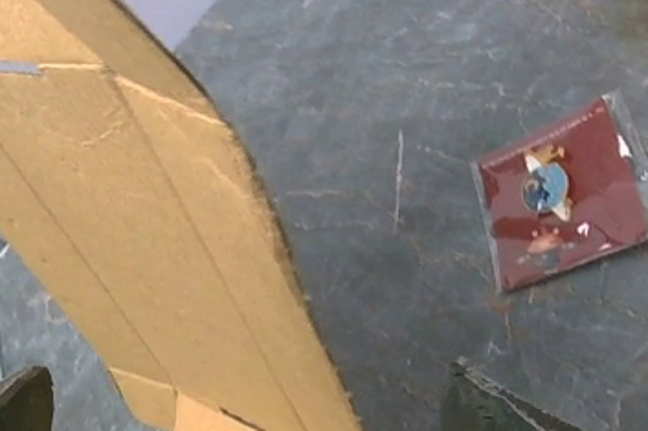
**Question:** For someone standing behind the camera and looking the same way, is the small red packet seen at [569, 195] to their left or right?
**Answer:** Right.

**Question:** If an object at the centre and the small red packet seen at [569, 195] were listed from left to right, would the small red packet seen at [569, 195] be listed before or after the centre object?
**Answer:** After.

